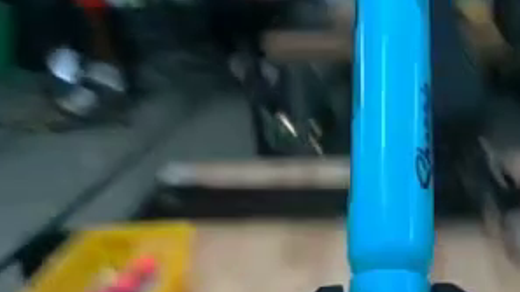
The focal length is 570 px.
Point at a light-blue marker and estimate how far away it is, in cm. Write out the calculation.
Position in the image: (393, 119)
Edge pixels: (352, 173), (431, 173)
Apparent size = 431 - 352 = 79 px
Physical size ≈ 1.6 cm
Depth = focal length · physical size / apparent size = 570 · 1.6 / 79 = 11.5 cm
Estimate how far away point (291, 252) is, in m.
0.622
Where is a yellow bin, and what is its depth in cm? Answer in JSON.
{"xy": [104, 250], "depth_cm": 58.1}
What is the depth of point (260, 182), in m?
0.771
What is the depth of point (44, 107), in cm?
426.9
